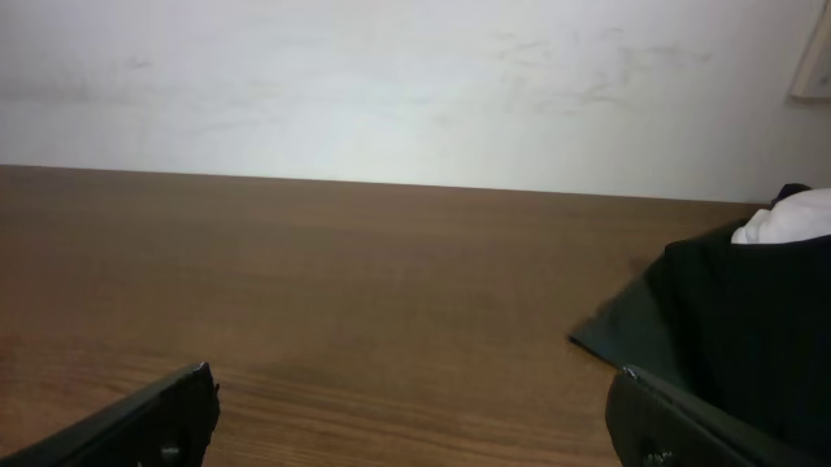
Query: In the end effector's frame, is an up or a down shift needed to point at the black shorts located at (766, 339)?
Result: In gripper coordinates, the vertical direction toward the black shorts located at (766, 339) is down.
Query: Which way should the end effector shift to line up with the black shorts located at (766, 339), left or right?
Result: right
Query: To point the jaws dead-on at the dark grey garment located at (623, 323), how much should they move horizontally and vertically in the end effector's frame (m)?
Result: It's 0.18 m to the right and 0.15 m down.
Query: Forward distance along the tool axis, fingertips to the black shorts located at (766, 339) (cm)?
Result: Around 19 cm to go.
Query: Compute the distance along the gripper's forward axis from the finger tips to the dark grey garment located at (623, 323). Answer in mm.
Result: 225 mm ahead.
